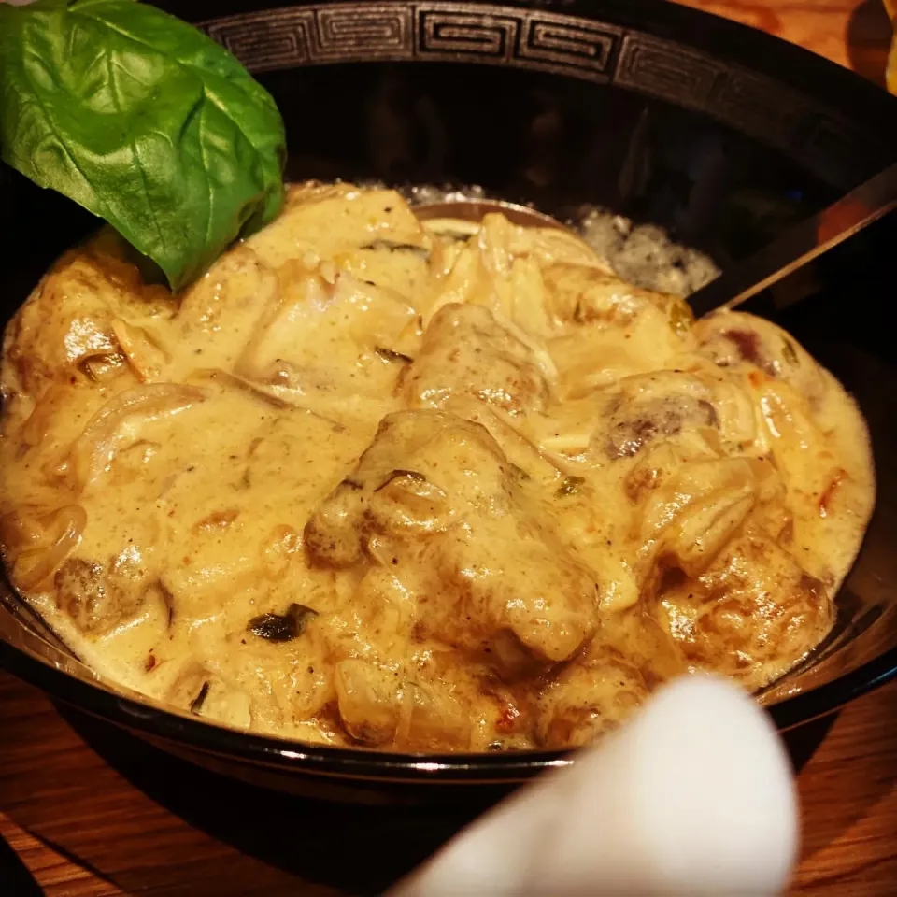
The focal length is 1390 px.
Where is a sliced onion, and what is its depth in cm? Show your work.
Position in the image: (116, 416)
Endpoints: (75, 462), (193, 386)
Span in the image = sqrt((193 - 75)^2 + (462 - 386)^2) = 140 px
Physical span ≈ 2.8 cm
Distance from the camera = focal length * physical span / span in the image = 1390 * 2.8 / 140 = 27.8 cm
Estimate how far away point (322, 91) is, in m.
0.34
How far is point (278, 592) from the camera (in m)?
0.26
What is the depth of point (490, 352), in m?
0.29
